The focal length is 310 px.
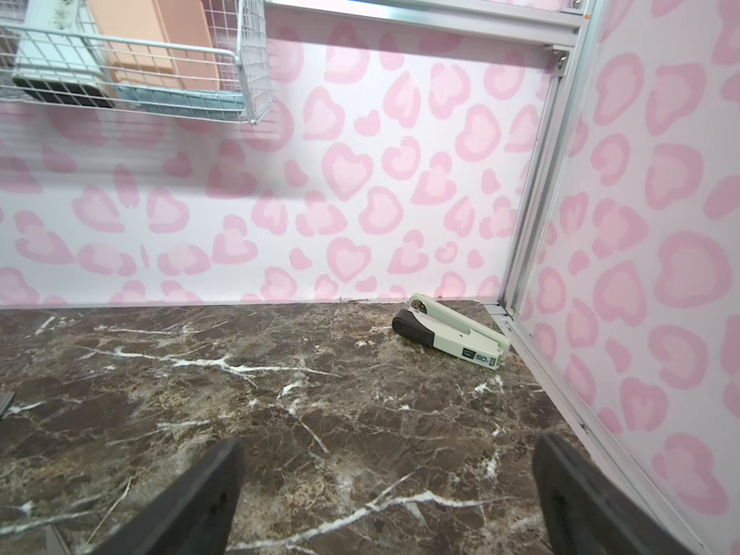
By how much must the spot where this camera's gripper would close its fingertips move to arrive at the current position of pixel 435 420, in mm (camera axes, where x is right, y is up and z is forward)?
(63, -87, 224)

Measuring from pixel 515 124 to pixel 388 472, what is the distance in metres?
0.465

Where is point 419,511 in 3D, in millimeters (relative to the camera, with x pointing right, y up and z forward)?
(40, -174, 246)

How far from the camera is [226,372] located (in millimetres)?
368

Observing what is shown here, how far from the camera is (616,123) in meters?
0.369

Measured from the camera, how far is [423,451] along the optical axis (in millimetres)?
290

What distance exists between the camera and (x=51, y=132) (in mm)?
416

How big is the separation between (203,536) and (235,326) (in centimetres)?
39.2

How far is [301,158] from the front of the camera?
1.485 ft

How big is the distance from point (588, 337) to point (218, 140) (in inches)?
22.09

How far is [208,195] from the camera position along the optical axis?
462 mm

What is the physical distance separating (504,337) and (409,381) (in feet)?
0.432

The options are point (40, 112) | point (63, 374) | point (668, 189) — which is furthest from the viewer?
point (40, 112)

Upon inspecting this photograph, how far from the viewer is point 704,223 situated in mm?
278

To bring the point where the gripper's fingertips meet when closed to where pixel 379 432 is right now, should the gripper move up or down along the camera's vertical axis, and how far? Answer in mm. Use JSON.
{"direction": "down", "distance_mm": 92}

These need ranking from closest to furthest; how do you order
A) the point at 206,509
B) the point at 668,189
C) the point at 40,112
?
the point at 206,509 < the point at 668,189 < the point at 40,112

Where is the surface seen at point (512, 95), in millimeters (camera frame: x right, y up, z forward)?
(208, 247, 443)

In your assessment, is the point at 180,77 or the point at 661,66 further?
the point at 661,66

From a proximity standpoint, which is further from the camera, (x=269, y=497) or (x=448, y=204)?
(x=448, y=204)

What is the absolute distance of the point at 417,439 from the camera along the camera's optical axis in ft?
0.987

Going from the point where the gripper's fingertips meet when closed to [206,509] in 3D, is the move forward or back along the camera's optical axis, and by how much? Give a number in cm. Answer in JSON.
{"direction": "back", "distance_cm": 1.8}

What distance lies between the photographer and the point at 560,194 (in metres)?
0.460

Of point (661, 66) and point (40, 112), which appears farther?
point (40, 112)

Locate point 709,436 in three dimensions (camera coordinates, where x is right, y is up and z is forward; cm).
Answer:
(31.5, -13.7, 27.3)

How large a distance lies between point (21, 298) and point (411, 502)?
2.059 feet

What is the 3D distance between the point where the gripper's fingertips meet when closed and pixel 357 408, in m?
0.249

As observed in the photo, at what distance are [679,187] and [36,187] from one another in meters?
0.774
